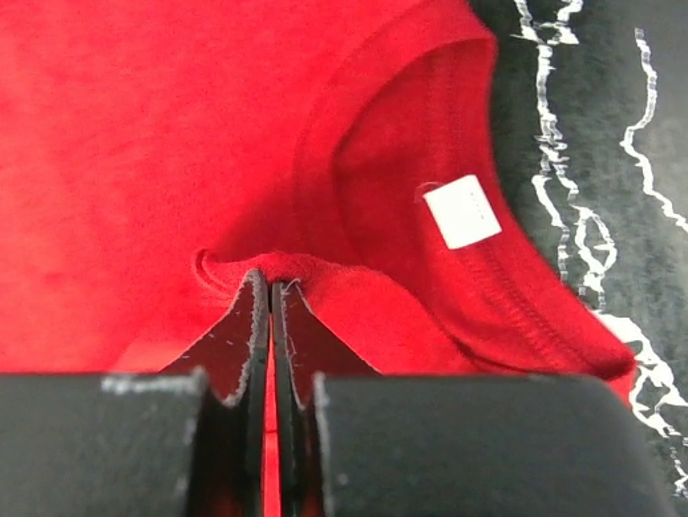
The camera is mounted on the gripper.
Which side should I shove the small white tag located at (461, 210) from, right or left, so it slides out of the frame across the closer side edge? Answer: Left.
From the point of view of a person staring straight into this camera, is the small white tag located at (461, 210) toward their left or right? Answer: Left.
